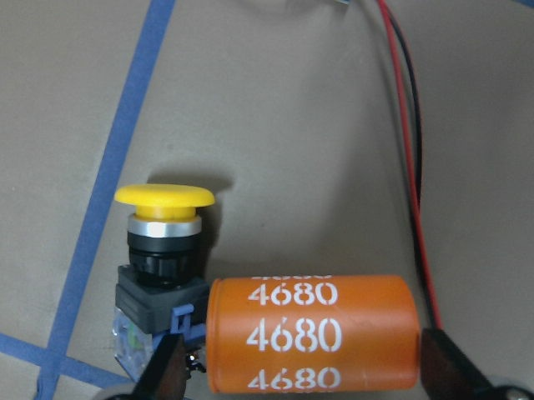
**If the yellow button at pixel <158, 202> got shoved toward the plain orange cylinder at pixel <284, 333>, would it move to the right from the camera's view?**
yes

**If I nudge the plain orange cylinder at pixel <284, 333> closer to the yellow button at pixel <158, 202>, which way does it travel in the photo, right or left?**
left

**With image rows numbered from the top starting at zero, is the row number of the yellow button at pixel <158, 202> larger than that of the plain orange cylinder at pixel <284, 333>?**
no

